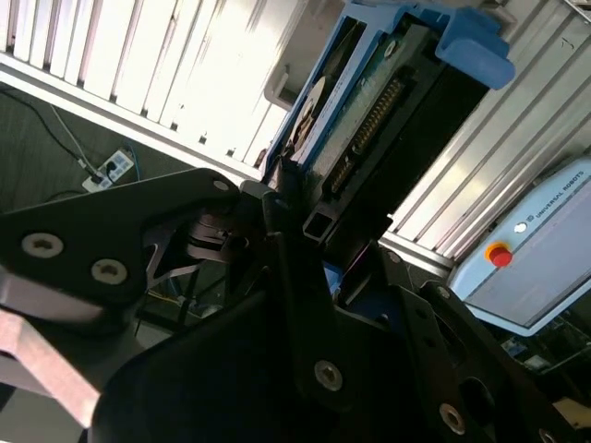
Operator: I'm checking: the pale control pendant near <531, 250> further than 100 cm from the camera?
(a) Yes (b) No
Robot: b
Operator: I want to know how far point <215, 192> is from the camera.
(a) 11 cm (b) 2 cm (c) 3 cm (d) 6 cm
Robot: a
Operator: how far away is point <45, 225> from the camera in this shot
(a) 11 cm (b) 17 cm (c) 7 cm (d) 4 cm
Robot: c
